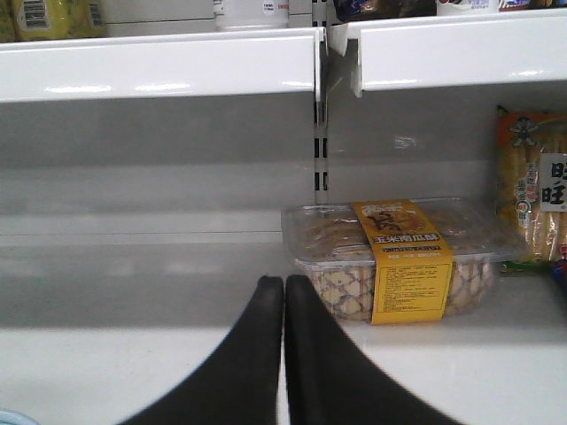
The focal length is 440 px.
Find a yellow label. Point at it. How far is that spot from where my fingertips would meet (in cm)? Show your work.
Where the fingertips would meet: at (284, 307), depth ≈ 12.0 cm
Yellow label: at (414, 257), depth ≈ 42.1 cm
Ahead = object depth − fingertip depth = 42.1 − 12.0 = 30.1 cm
Right of the fingertips ≈ 12.4 cm
Down from the fingertips ≈ 2.6 cm
Total distance = √(ahead² + right² + down²) = √(30.1² + 12.4² + 2.6²) = 32.7 cm
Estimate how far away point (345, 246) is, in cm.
44.9
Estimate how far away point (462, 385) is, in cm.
37.3
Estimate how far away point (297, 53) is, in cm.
23.7
